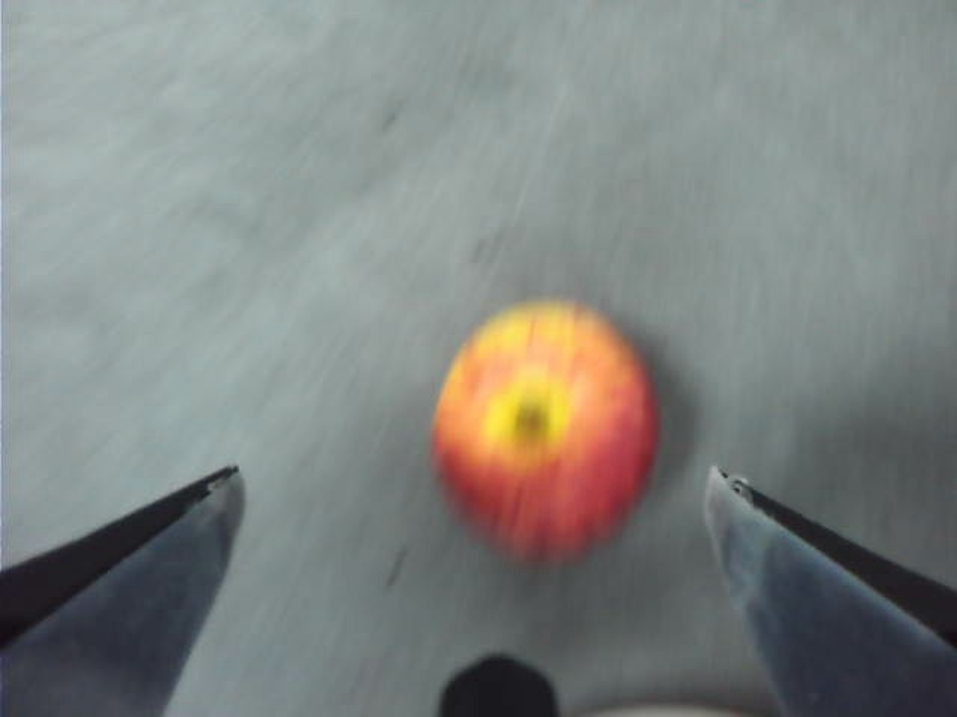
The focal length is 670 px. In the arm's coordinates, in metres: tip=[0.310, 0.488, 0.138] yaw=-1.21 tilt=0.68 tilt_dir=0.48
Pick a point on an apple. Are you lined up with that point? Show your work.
Apple: pixel (546, 411)
Where the gripper would land, going straight down: (508, 511)
Gap right in the picture ≈ 0.011 m
Gap up in the picture ≈ 0.027 m
Picture right, in the arm's axes = (cos(yaw), sin(yaw)) = (cos(-1.21), sin(-1.21)) = (0.353, -0.936)
Picture up, in the arm's axes = (-sin(yaw), cos(yaw)) = (0.936, 0.353)
Move = gap right · picture right + gap up · picture up = 0.011 · (0.353, -0.936) + 0.027 · (0.936, 0.353) = (0.029, -0.001) m
Goal = tip + move = (0.310, 0.488) + (0.029, -0.001) = (0.339, 0.487) m
Length of the move = √(0.029² + (-0.001)²) = 0.029 m
Lined up (within 0.02 m)? 0.029 ≥ 0.02, so no
